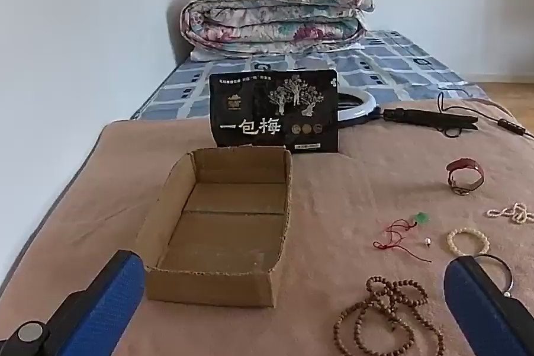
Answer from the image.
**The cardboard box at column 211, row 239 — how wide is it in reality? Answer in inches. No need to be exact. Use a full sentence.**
Width-wise, the cardboard box at column 211, row 239 comes in at 7 in.

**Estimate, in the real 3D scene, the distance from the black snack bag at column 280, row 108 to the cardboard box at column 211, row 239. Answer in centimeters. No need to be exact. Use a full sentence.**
The cardboard box at column 211, row 239 lies at a distance from the black snack bag at column 280, row 108 of about 29 cm.

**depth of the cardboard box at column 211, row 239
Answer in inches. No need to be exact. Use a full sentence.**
From the viewpoint of this photo, the cardboard box at column 211, row 239 is 19 in away.

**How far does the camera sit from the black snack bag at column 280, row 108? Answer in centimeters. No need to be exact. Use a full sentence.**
The black snack bag at column 280, row 108 appears at a camera distance of 66 cm.

